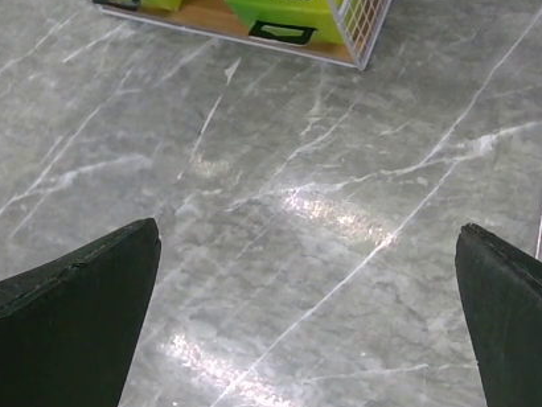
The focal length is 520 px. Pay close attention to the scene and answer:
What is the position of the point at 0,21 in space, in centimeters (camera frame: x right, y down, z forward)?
(-30.5, -20.6, 60.4)

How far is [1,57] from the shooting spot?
1.935ft

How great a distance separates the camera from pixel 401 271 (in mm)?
385

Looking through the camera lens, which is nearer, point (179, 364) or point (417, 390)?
point (417, 390)

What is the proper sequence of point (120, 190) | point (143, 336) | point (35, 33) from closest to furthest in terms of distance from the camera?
1. point (143, 336)
2. point (120, 190)
3. point (35, 33)

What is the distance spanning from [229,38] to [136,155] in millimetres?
139

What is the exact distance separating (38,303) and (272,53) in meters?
0.403

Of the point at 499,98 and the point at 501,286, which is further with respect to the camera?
the point at 499,98

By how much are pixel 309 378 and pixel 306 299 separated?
5.8cm

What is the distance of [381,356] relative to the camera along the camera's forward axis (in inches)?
14.89

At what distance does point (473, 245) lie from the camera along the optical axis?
0.419 ft

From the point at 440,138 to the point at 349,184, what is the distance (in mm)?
80

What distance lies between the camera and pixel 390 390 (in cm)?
37.1

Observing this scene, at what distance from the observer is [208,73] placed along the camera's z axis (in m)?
0.486

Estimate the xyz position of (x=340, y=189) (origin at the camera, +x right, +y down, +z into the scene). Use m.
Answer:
(0.056, -0.011, 0.415)

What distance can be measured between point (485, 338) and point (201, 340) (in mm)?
340

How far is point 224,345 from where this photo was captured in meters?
0.425

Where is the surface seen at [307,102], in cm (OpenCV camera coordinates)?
(3.2, -8.7, 44.2)

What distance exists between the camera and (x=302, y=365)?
398 mm

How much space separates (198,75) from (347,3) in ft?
0.580

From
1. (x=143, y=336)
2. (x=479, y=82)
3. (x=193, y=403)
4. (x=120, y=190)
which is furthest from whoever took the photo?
(x=120, y=190)

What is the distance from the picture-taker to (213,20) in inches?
18.98

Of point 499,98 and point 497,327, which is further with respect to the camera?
point 499,98
